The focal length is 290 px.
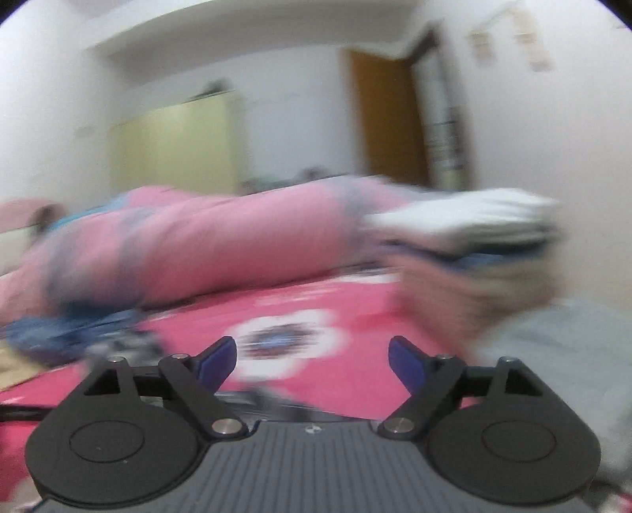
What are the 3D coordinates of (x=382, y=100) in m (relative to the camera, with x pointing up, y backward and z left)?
(1.373, -2.048, -0.558)

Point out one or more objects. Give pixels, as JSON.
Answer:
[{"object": "plaid shirt", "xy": [126, 343]}]

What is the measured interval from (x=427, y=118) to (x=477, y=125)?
19.15 inches

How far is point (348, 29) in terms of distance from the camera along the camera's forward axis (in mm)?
1988

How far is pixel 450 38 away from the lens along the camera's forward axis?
5.209 ft

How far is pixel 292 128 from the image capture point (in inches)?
89.79

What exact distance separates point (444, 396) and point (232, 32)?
3.079 metres

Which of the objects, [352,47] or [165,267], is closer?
[165,267]

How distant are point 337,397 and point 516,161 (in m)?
1.820

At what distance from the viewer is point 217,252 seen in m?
0.668

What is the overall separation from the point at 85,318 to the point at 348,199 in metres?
0.692

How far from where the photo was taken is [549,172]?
1127 mm

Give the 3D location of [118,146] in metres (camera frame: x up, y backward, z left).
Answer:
(0.931, -1.718, 1.462)

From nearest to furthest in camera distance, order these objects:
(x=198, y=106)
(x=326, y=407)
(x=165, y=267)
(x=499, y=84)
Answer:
(x=326, y=407) → (x=165, y=267) → (x=499, y=84) → (x=198, y=106)

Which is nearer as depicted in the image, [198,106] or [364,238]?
[364,238]

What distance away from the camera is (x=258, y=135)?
7.460 ft

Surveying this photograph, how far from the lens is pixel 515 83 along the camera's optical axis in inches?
45.05

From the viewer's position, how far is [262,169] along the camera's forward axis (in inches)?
92.72
